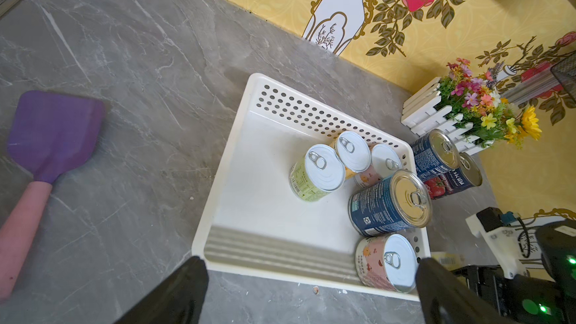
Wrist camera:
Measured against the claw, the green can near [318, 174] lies right.
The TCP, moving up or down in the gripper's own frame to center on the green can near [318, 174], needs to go 10.7 cm down.
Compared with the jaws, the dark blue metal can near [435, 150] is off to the right.
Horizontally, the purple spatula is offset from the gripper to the left.
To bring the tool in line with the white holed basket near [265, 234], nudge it left.
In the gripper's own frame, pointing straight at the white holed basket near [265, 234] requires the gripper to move down.
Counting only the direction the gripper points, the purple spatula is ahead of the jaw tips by 18.0 cm.
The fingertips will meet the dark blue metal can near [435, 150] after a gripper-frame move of 25.3 cm right, 12.1 cm down and 32.4 cm forward.
